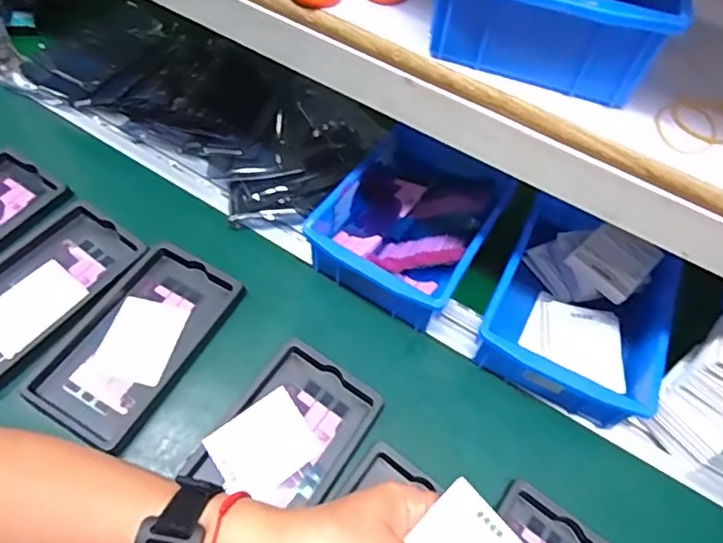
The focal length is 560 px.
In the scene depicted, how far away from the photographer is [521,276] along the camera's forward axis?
51.5cm

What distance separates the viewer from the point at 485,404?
18.26 inches

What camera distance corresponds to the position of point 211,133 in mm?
559

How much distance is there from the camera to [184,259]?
1.621 feet

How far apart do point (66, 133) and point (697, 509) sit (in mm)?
663

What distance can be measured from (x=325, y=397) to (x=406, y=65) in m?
0.257

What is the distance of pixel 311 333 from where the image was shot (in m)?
0.488

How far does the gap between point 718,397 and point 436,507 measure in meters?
0.215

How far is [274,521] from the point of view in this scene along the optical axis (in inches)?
12.46

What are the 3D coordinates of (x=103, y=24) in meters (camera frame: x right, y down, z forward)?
(-0.316, -0.303, 0.668)

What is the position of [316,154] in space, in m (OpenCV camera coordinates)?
(-0.045, -0.119, 0.557)

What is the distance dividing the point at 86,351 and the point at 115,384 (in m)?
0.041

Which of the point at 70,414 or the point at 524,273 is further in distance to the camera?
the point at 524,273

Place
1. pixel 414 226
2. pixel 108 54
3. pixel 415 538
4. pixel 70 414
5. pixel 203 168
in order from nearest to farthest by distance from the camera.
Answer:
pixel 415 538
pixel 70 414
pixel 414 226
pixel 203 168
pixel 108 54

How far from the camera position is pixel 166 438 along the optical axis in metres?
0.437

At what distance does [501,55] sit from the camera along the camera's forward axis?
31.0 cm

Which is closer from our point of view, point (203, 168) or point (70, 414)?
point (70, 414)

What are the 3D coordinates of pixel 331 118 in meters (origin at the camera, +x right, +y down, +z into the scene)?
(-0.031, -0.162, 0.577)

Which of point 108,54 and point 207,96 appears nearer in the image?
point 207,96

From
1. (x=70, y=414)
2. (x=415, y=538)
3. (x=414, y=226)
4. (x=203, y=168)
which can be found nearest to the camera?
(x=415, y=538)

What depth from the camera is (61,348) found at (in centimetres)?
45.4

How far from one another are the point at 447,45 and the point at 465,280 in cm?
24.5

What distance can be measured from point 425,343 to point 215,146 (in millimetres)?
283
